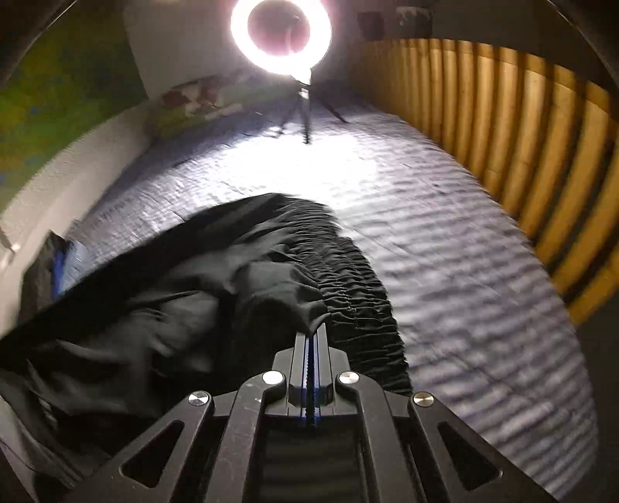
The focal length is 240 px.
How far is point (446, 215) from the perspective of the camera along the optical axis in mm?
274

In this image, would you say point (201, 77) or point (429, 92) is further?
point (201, 77)

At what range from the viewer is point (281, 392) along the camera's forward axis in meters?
0.070

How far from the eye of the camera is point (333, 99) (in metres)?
0.757

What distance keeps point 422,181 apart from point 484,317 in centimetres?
23.4

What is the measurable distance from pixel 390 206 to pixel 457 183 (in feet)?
0.455

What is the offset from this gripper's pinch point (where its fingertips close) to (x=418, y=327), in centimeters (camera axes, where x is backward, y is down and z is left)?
(-6.7, 2.1, -9.9)

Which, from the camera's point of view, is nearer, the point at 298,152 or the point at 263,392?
the point at 263,392

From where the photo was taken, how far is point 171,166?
64.4 centimetres

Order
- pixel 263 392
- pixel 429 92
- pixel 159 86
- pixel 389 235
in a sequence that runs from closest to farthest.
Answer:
pixel 263 392, pixel 389 235, pixel 429 92, pixel 159 86

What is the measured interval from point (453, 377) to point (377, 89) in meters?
0.821

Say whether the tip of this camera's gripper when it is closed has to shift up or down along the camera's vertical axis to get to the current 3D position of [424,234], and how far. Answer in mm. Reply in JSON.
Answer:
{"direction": "up", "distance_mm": 74}

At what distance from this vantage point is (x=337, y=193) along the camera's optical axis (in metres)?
0.344

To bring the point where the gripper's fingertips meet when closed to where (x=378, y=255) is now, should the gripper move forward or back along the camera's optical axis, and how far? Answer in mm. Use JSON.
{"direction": "forward", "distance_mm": 129}

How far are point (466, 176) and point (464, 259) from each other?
0.638ft

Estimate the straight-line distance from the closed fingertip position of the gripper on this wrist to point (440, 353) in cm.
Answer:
13.1

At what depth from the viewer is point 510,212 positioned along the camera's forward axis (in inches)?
9.93

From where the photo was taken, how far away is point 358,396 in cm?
6.5

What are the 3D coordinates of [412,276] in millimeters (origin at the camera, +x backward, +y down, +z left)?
(-232, 11, -108)

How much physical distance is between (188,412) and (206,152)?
0.747m

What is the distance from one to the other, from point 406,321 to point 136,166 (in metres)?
1.273

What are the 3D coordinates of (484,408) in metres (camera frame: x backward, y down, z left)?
(-0.132, 0.121, -0.149)

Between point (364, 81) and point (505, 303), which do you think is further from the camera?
point (364, 81)

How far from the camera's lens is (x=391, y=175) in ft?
1.150

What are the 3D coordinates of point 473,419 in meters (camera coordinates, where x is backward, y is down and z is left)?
(-0.130, 0.127, -0.136)

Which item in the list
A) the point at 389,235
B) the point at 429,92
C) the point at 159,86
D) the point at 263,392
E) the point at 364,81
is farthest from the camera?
the point at 159,86

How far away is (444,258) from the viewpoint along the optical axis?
0.236 metres
